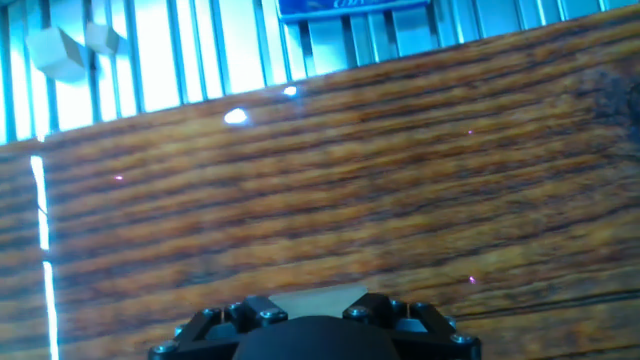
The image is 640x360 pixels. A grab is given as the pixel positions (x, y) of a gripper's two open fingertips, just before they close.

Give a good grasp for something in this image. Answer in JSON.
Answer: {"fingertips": [[103, 20], [110, 61]]}

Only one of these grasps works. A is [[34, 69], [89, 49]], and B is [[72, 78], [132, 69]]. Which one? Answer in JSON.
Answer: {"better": "A", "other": "finger_hits_object"}

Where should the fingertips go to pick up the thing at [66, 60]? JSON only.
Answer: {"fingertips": [[25, 69], [95, 39]]}

